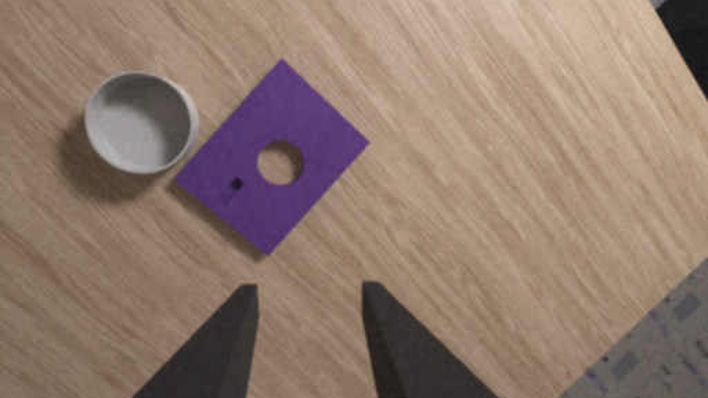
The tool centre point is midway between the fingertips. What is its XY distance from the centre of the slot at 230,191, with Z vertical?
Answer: 1.8 inches
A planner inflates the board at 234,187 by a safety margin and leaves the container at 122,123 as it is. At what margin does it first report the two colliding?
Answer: 0.2 inches
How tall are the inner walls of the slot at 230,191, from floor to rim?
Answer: 0.4 inches
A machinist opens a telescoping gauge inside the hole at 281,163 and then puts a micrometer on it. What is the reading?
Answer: 1.8 inches
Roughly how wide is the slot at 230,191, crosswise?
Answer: 0.4 inches
